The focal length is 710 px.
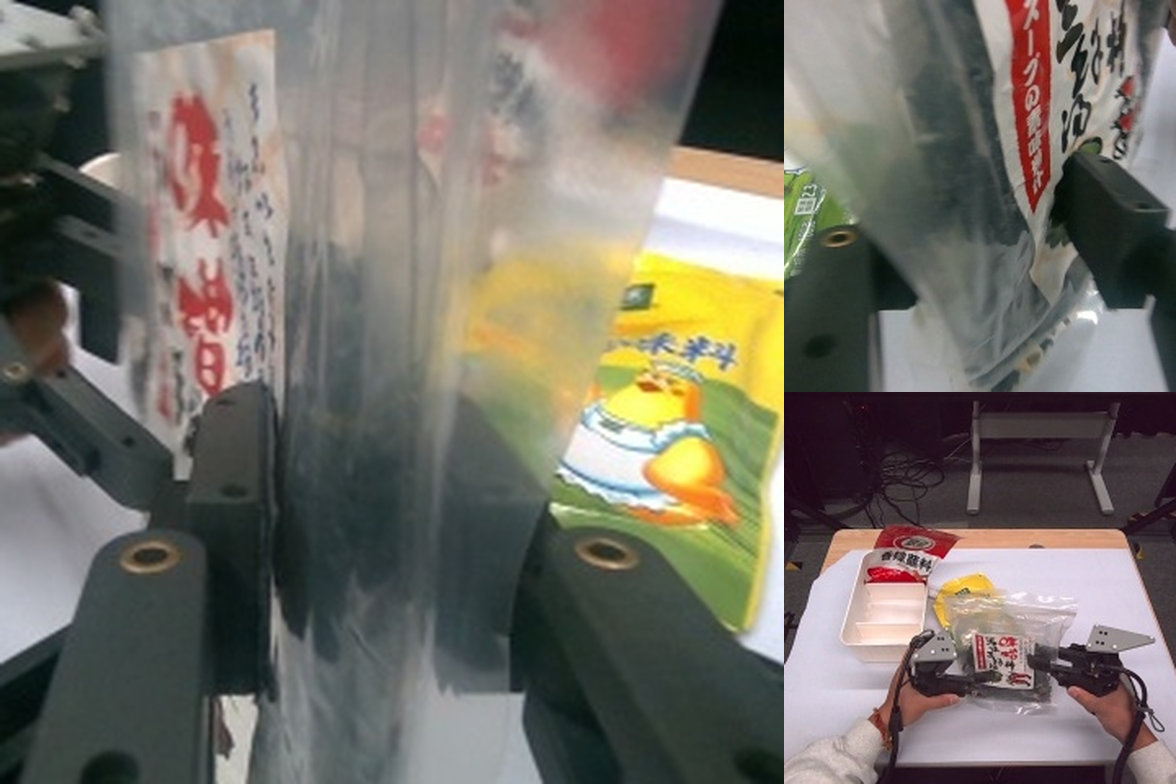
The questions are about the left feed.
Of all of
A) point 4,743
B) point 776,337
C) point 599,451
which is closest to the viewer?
point 4,743

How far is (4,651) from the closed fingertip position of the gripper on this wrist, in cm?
18.5

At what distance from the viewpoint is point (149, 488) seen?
0.164 metres

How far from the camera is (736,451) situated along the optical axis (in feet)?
0.833

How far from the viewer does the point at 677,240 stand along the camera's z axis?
407 millimetres

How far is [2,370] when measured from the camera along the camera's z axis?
0.164 meters

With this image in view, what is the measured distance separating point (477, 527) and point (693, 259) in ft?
1.155

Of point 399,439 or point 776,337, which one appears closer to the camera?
point 399,439

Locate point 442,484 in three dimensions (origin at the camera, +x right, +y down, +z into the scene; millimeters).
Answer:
(5, 9, 74)

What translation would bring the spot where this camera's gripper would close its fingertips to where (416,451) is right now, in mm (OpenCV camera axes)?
(12, 0, -39)

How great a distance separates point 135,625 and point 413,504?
0.030 meters

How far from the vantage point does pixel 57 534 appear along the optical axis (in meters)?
0.268

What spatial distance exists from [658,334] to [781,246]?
0.438ft

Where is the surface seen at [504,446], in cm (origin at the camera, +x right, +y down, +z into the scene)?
(1.1, 0.5, 7.4)

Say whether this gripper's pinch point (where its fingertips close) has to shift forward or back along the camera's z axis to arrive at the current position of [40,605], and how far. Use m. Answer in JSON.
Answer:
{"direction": "forward", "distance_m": 0.127}

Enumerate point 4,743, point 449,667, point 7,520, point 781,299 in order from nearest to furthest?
point 4,743 < point 449,667 < point 7,520 < point 781,299

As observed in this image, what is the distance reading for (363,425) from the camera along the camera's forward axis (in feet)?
0.246

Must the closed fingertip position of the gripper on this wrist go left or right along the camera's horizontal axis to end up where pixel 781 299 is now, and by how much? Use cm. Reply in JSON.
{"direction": "right", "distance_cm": 17.6}

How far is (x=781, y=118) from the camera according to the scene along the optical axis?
151.6cm

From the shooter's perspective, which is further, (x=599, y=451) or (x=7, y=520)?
(x=7, y=520)

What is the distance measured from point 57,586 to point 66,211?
0.446ft

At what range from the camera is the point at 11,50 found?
0.570 feet

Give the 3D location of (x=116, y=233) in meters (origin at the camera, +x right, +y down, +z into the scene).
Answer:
(-0.087, -0.050, 0.213)

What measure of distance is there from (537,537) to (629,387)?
20.4 cm

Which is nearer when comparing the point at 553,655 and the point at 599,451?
the point at 553,655

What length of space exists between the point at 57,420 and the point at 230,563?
4.34 inches

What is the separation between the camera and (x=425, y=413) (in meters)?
0.071
